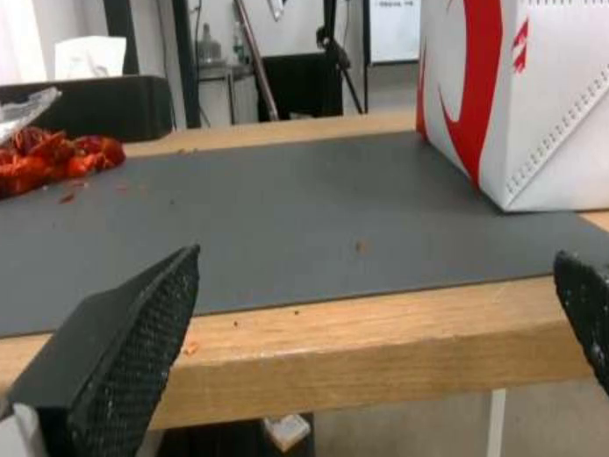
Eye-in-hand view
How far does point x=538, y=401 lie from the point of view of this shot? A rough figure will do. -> Around 128 cm.
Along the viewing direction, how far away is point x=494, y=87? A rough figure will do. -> Maybe 26 cm.
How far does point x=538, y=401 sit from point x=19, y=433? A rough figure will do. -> I'd say 150 cm.
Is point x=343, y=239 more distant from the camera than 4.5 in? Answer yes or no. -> yes
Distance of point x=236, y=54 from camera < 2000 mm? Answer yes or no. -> no
